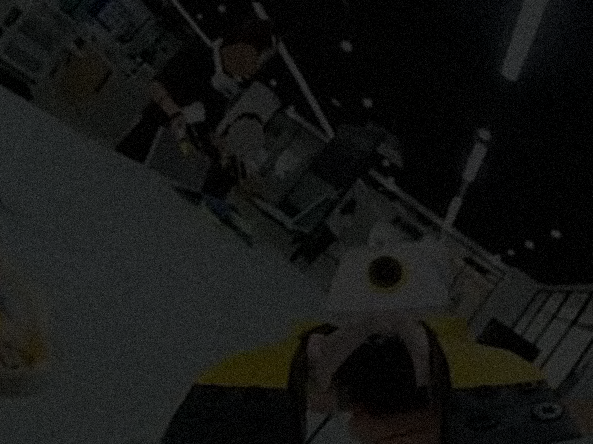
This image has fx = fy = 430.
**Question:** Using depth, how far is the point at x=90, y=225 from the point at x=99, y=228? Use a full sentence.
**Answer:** The segment joining the point at x=90, y=225 and the point at x=99, y=228 has a length of 0.02 m.

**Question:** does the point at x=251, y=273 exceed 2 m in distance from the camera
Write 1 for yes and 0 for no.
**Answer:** 0

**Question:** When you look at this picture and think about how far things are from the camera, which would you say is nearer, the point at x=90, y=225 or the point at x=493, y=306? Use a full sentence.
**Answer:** Comparing the point at x=90, y=225 with the point at x=493, y=306, the nearer to the camera is the point at x=90, y=225.

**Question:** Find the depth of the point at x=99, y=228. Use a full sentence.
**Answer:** The range from the camera to the point at x=99, y=228 is 0.77 m.

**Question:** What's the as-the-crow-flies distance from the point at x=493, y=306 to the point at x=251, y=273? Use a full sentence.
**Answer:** The segment joining the point at x=493, y=306 and the point at x=251, y=273 has a length of 5.24 m.

